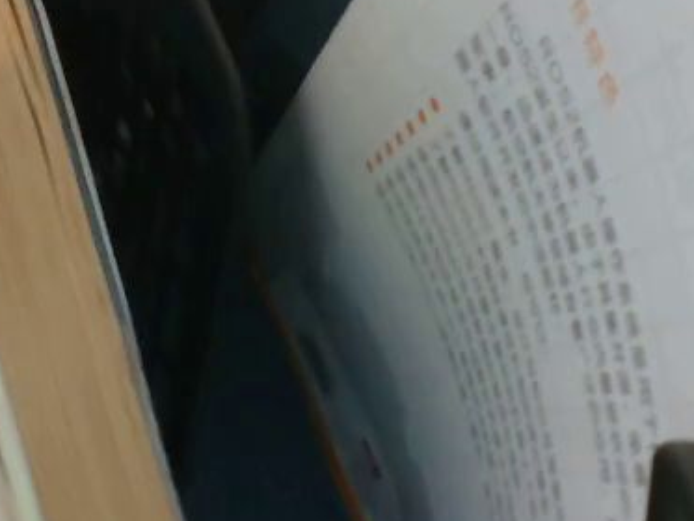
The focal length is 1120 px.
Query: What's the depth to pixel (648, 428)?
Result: roughly 12.3 centimetres
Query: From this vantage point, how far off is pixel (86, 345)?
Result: roughly 19.1 centimetres
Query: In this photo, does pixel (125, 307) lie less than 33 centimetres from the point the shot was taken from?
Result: yes
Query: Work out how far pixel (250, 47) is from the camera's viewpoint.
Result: roughly 31.7 centimetres
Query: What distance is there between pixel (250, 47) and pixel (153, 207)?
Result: roughly 8.0 centimetres
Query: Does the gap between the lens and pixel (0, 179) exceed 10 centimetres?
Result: yes
